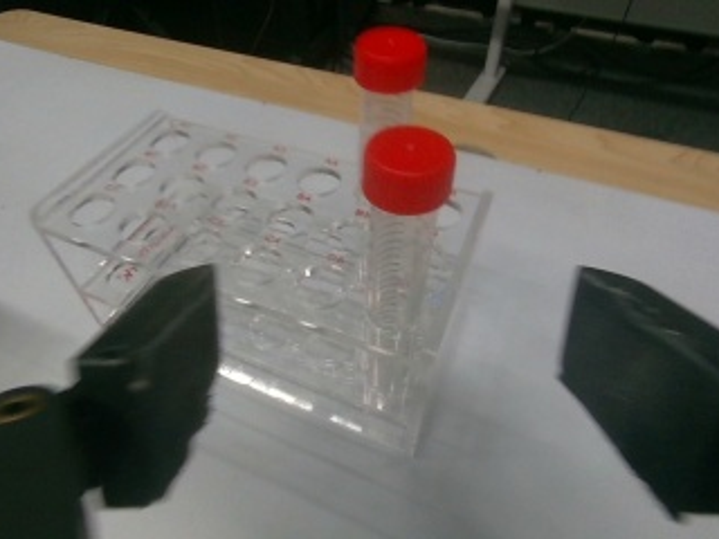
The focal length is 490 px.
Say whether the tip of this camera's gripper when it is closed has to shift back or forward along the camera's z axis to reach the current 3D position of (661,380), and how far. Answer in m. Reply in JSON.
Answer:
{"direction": "back", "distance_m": 0.041}

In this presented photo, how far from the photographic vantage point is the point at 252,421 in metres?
0.20

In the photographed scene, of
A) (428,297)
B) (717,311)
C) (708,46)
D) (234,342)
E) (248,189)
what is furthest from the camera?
(708,46)

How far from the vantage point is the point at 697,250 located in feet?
0.87

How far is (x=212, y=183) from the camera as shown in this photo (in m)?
0.19

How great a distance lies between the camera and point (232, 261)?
0.539ft

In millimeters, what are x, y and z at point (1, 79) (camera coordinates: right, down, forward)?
(-295, -156, 389)

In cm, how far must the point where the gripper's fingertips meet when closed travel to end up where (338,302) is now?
4.1

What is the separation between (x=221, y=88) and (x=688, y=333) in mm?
418

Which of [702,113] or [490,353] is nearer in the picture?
[490,353]

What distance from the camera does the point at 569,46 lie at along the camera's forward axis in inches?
70.25

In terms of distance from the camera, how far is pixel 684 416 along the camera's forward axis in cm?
6.8

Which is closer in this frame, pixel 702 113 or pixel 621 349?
pixel 621 349

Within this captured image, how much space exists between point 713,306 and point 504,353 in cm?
11.0

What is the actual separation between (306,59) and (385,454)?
1590 mm

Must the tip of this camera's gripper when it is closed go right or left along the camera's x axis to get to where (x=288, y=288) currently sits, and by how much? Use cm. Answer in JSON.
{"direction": "left", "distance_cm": 2.8}

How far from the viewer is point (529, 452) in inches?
7.52

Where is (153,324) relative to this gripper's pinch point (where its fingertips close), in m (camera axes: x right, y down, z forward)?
(-0.035, 0.002, -0.042)

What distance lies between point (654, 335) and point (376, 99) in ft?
0.34

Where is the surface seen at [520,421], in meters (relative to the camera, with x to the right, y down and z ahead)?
(0.065, 0.061, 0.200)

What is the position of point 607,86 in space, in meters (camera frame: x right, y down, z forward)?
(0.801, -0.592, 1.596)

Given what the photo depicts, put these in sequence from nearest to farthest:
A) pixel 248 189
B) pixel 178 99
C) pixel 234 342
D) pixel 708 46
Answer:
pixel 248 189 < pixel 234 342 < pixel 178 99 < pixel 708 46

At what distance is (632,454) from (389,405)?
0.11 m

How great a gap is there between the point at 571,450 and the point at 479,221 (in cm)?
9.8

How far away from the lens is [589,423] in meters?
0.20

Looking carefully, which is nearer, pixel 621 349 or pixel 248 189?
pixel 621 349

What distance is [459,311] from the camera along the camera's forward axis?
23.7cm
